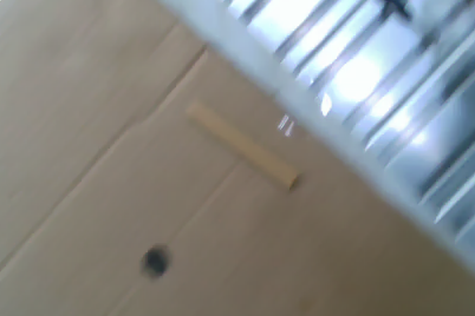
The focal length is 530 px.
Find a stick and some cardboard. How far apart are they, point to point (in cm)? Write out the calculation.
Stick: pixel (242, 145), depth ≈ 42.6 cm
Cardboard: pixel (77, 160), depth ≈ 42.4 cm
Gap in the image plane ≈ 13.2 cm
Depth gap = 42.6 − 42.4 = 0.2 cm
Straight-line distance = √(gap in the image plane² + depth gap²) = √(13.2² + 0.2²) = 13.2 cm
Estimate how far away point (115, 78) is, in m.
0.426
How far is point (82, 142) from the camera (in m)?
0.425
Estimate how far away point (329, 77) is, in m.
0.437
